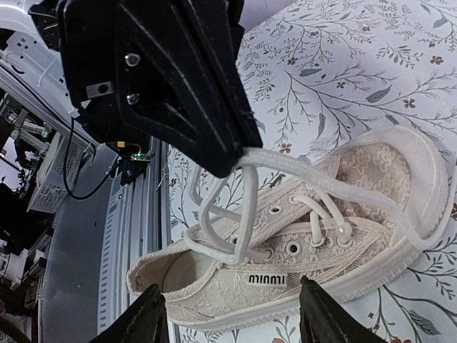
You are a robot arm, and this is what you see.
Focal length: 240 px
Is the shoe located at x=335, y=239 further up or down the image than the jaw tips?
up
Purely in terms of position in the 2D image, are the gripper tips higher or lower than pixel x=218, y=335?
higher
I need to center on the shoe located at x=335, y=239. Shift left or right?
right
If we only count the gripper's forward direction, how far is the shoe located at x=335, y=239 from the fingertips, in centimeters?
approx. 3.7 cm
